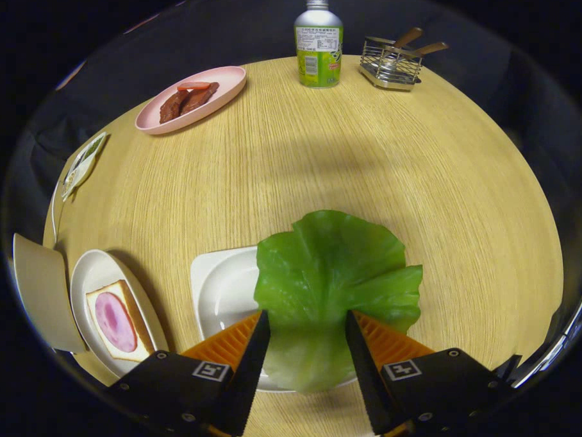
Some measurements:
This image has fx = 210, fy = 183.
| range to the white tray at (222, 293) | 6.1 in. |
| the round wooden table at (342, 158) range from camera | 7.5 in. |
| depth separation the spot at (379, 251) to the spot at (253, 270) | 1.0 in. |
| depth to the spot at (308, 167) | 7.6 in. |
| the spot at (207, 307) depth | 5.9 in. |
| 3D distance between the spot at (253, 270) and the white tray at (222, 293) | 1.4 in. |
